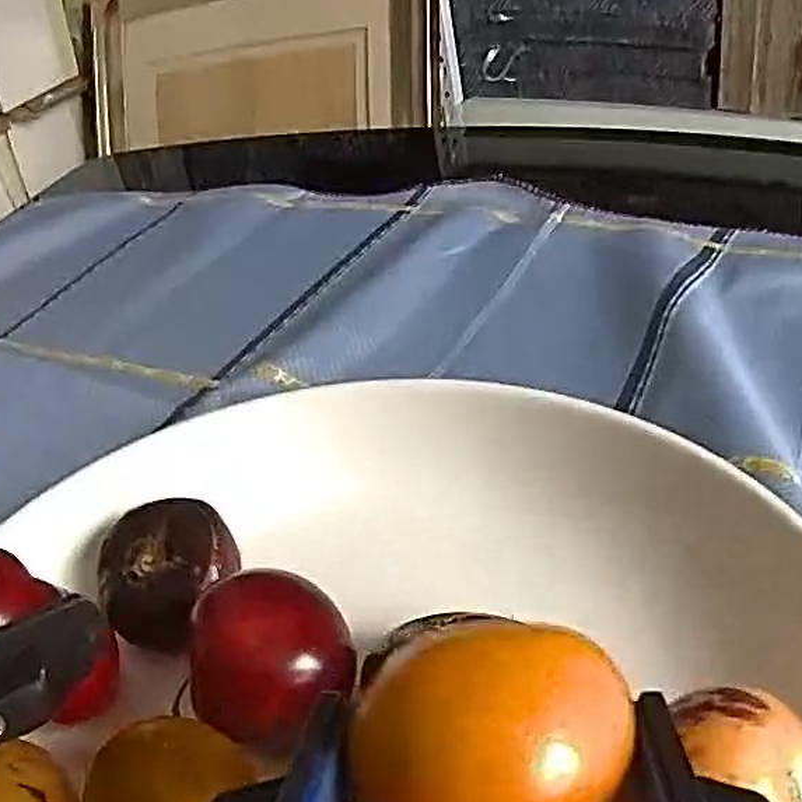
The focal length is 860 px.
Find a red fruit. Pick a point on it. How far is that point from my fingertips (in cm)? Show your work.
Where the fingertips would meet: pixel (492, 742), depth: about 12.9 cm
Red fruit: pixel (270, 643), depth: about 17.4 cm
Forward = object depth - fingertip depth = 17.4 - 12.9 = 4.5 cm
Right of the fingertips: about -4.6 cm
Down from the fingertips: about -0.8 cm
Total distance = sqrt(forward^2 + right^2 + down^2) = sqrt(4.5^2 + (-4.6)^2 + (-0.8)^2) = 6.5 cm
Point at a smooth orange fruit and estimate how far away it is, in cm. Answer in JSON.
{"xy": [496, 731], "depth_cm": 9.8}
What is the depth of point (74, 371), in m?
0.353
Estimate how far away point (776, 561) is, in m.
0.186
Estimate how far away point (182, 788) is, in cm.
15.2
